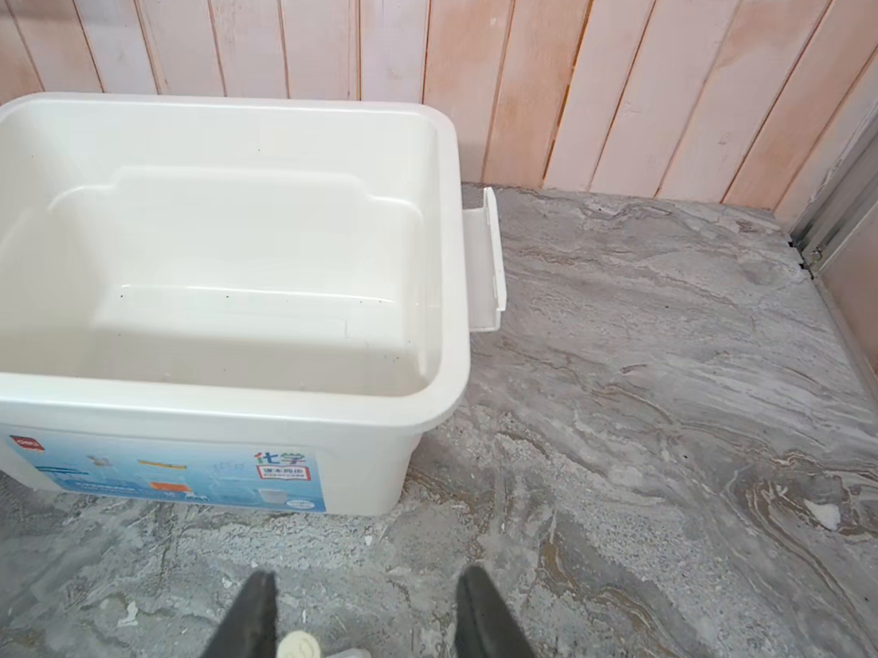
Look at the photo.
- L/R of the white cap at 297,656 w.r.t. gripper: Left
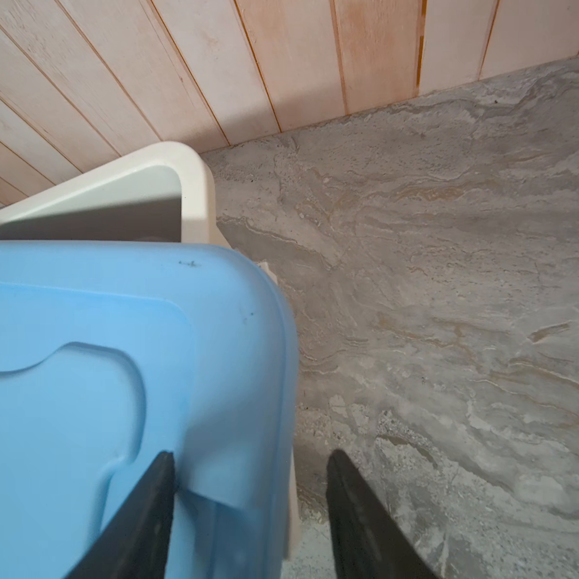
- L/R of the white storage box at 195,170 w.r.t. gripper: Left
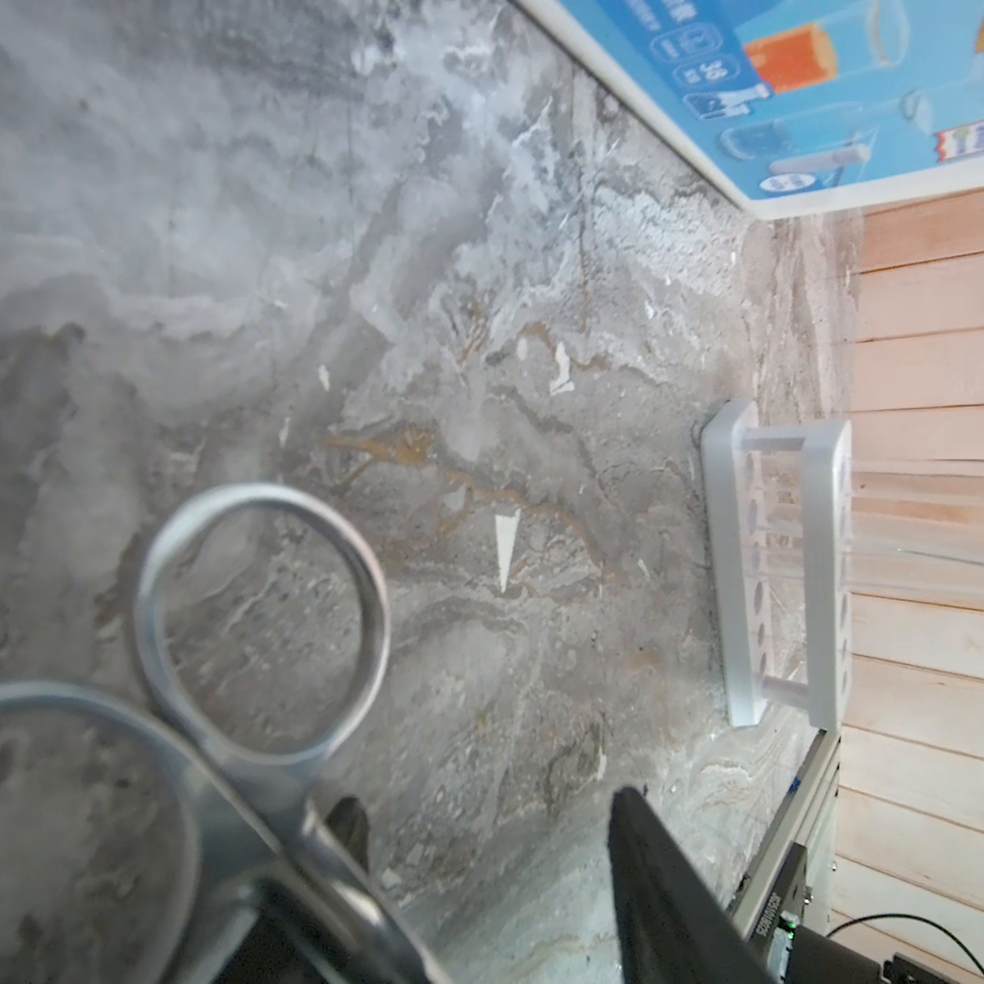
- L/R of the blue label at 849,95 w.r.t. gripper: Right
